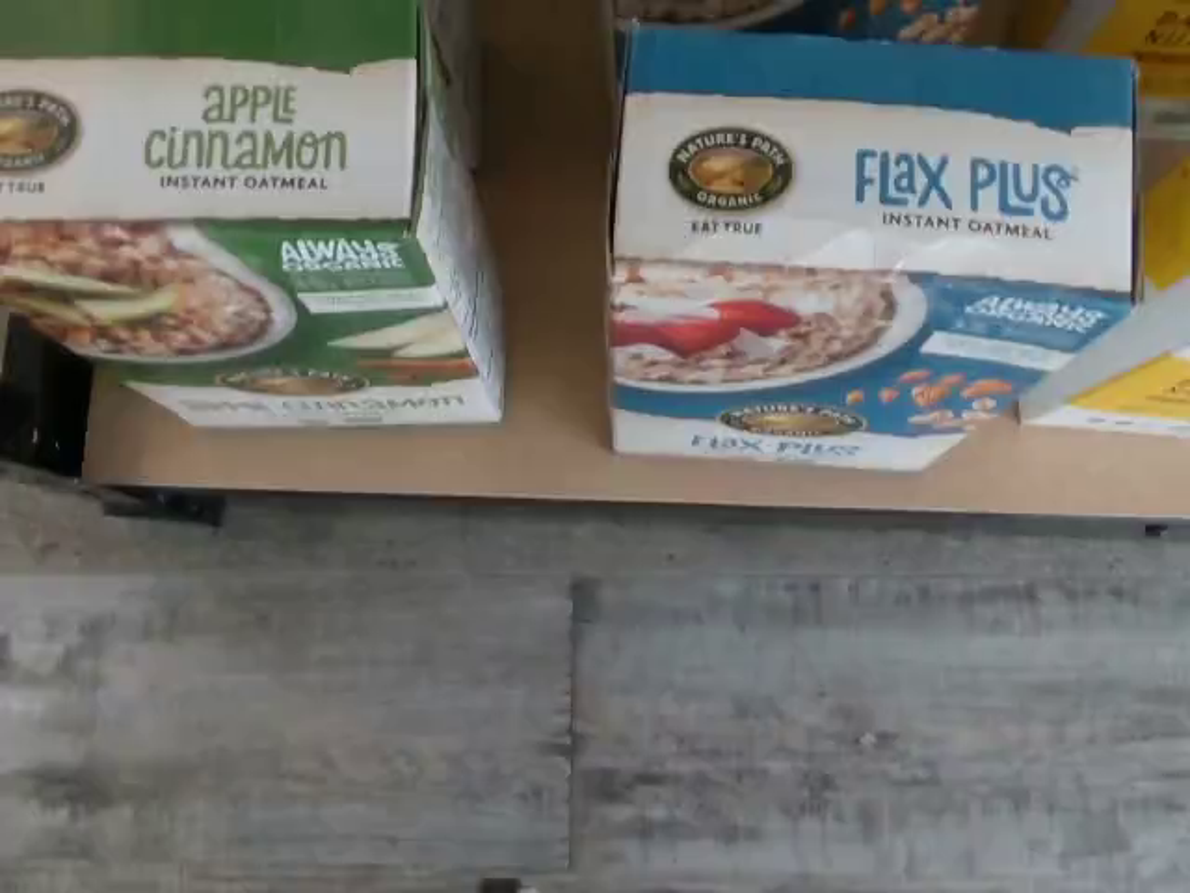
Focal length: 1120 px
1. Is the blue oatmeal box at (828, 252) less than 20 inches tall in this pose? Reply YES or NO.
YES
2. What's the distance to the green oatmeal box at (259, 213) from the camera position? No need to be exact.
11 inches
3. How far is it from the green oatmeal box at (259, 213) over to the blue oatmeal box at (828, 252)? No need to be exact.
5 inches
